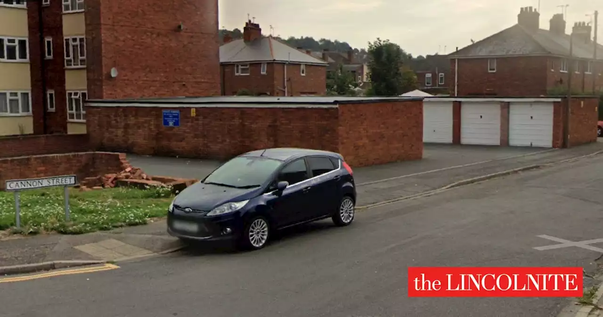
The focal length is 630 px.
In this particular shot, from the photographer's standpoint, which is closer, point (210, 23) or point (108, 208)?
point (108, 208)

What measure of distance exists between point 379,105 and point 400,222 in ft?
37.7

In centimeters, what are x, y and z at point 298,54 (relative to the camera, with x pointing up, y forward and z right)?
(959, 5862, -24)

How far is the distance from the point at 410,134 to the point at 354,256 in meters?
16.4

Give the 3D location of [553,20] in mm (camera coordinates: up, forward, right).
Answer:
(12798, 58969, 23431)

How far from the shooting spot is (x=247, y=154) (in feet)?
40.0

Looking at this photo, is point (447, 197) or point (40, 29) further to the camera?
point (40, 29)

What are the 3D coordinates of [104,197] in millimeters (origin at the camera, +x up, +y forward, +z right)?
(-899, 14516, -4497)

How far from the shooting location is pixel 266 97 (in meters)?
30.0

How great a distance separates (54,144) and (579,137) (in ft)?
89.9

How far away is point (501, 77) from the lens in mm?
48625

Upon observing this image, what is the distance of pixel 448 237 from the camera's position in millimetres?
11188

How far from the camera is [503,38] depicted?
50.1 meters

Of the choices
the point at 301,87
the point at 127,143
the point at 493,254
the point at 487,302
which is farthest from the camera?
the point at 301,87

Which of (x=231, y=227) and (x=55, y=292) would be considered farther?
(x=231, y=227)

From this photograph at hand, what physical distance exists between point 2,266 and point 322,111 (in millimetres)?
14315

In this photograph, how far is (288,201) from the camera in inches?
432

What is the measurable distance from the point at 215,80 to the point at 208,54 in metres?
1.64

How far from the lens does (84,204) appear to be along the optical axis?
13.4 metres

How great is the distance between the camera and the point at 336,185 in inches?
477

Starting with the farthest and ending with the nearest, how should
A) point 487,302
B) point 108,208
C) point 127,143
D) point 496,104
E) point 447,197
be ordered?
point 496,104 → point 127,143 → point 447,197 → point 108,208 → point 487,302

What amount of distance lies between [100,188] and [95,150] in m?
13.5

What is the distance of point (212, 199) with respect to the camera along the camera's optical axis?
10.3 metres
